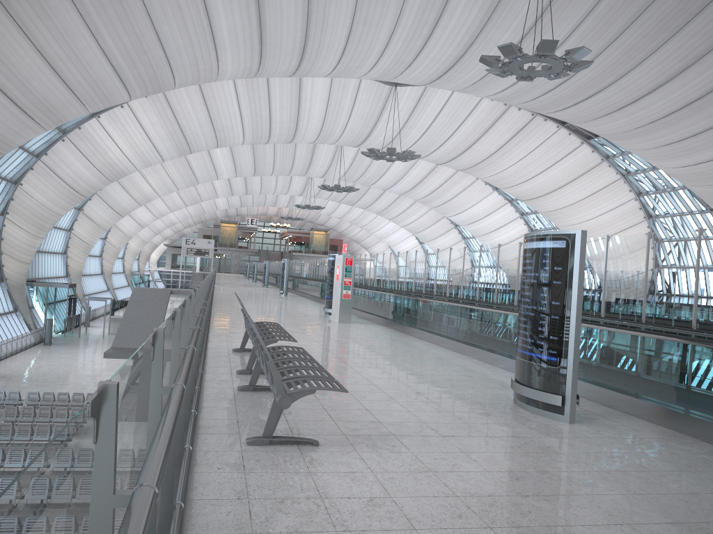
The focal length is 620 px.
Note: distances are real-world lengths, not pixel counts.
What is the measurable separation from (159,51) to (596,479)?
84.9 ft

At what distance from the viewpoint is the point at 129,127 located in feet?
133

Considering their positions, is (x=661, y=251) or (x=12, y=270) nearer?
(x=661, y=251)

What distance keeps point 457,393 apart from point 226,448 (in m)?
3.51

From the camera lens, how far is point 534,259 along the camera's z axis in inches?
256

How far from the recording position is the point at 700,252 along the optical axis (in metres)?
7.95

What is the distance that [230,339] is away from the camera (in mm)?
10959

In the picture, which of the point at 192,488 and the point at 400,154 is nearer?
the point at 192,488

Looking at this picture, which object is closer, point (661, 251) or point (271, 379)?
point (271, 379)

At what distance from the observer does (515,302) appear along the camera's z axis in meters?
12.7

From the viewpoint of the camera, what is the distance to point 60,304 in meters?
47.5

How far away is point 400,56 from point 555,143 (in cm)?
2055

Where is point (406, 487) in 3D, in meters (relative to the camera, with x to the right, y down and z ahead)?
(0.31, 1.37, 3.83)

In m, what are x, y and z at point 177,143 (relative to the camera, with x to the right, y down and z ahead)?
(-12.76, -8.83, 44.10)

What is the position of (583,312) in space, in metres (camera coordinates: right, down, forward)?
(3.81, 0.77, 10.38)

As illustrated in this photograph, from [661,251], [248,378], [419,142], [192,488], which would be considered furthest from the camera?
[419,142]

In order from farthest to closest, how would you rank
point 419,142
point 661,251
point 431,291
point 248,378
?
1. point 419,142
2. point 431,291
3. point 661,251
4. point 248,378

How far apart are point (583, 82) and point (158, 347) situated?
3241 cm

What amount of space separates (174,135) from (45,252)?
18486 mm

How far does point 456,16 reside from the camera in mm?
26597

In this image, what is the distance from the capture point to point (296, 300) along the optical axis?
27221 mm

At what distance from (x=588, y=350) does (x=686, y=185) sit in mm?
37017

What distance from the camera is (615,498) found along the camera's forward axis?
3891 mm
